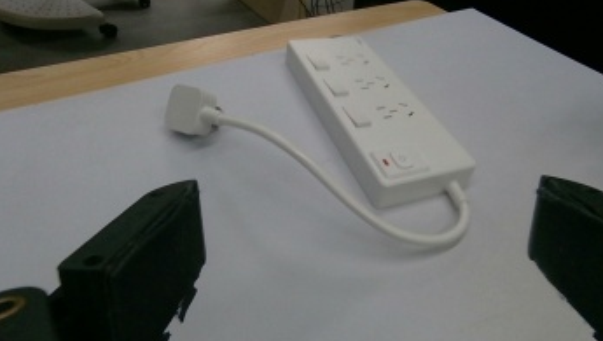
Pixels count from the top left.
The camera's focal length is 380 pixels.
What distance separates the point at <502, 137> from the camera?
About 0.353 m.

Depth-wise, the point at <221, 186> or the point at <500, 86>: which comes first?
The point at <221, 186>.

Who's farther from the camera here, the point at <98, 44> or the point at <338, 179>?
The point at <98, 44>.

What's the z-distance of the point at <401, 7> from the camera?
About 0.619 m.

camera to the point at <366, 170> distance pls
About 0.276 m.

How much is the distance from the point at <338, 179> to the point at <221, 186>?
About 0.088 m.

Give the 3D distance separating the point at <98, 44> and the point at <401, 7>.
About 1.458 m.

